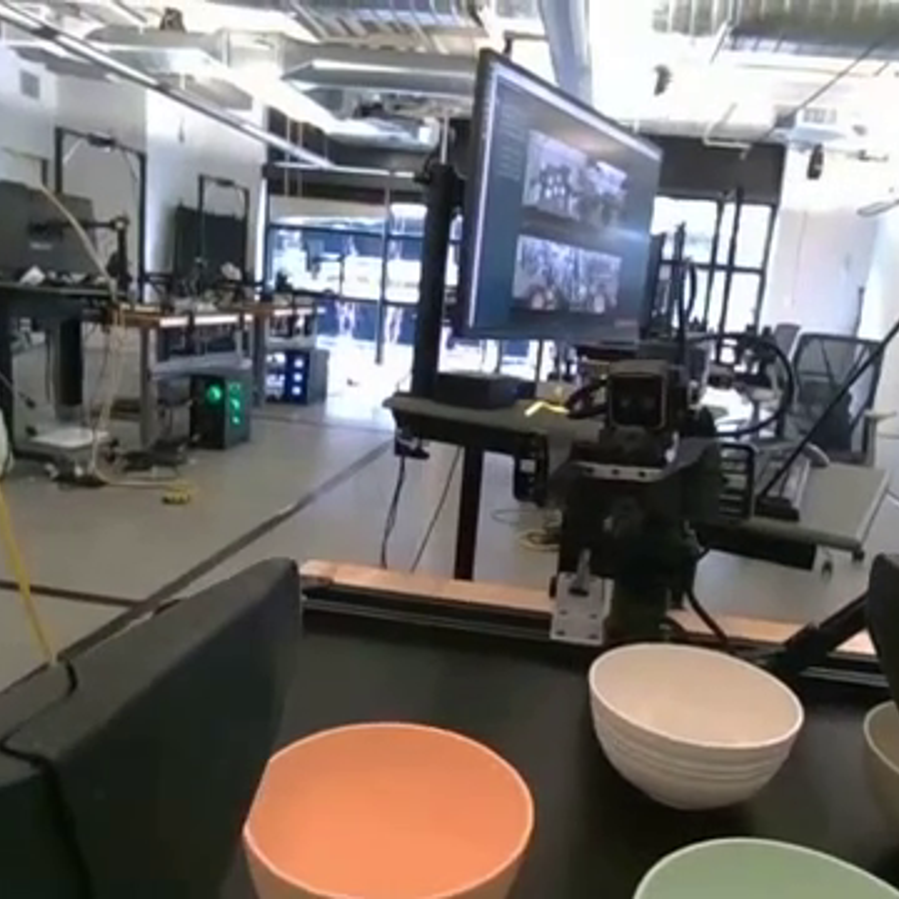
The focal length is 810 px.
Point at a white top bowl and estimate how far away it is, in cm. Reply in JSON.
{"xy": [690, 695], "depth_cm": 62.0}
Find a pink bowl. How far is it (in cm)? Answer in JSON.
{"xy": [390, 815], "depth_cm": 46.9}
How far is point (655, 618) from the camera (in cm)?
77.0
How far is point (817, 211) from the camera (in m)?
5.219
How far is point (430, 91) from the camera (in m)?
5.395
